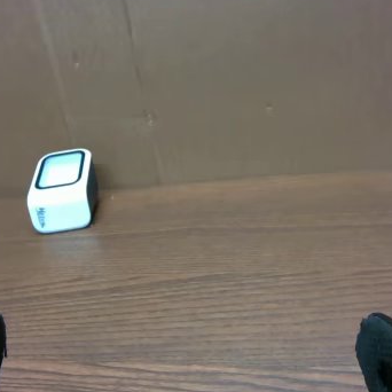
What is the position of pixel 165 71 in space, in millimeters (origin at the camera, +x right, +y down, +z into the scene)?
(-48, -195, 580)

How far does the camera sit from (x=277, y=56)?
1.809 ft

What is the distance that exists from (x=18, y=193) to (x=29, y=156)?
0.086m

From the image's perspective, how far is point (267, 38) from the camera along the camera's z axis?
54.2 centimetres

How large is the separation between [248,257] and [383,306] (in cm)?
14.7

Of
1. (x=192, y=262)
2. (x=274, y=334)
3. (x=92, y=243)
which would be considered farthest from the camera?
(x=92, y=243)

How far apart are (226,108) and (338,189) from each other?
21.2 centimetres

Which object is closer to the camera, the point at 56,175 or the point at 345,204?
the point at 345,204

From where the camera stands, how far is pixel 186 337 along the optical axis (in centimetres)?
33.9

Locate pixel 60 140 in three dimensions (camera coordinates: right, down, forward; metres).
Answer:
(-0.242, -0.099, 0.653)

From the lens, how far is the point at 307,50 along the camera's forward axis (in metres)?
0.543

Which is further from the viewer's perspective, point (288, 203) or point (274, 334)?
point (288, 203)

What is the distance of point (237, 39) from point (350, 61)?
6.51 inches

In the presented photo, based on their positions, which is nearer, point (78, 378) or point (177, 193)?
point (78, 378)

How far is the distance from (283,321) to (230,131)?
1.138 ft

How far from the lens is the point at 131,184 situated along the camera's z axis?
67.3cm

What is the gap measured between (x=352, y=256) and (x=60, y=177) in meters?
0.418

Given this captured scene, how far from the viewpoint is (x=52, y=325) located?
0.374 metres

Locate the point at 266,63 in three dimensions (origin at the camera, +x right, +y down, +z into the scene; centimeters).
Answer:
(10.5, -19.8, 55.7)

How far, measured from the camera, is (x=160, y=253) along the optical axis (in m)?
0.467

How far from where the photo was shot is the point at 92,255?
1.595ft

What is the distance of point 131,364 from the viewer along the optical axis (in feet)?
1.046

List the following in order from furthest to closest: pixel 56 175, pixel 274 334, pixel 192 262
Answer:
pixel 56 175 → pixel 192 262 → pixel 274 334
